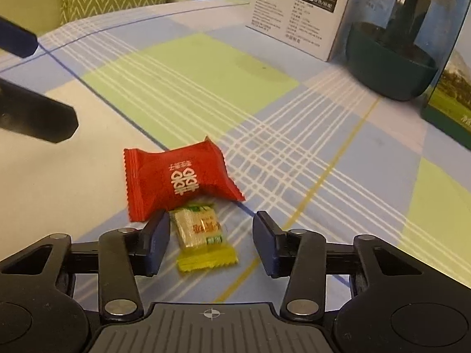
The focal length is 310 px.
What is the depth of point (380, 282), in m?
0.061
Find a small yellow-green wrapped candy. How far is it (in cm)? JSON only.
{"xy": [201, 236], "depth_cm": 15.5}
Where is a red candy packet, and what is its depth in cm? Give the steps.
Location: (176, 178)
Opposite edges: (125, 186), (227, 172)
Apparent size = sqrt((227 - 125)**2 + (186 - 172)**2) = 103 px
Physical size ~ 6.1 cm
Distance from the camera = focal length * physical size / apparent size = 310 * 6.1 / 103 = 18.4 cm
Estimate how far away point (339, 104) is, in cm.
29.5
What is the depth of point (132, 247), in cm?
9.4
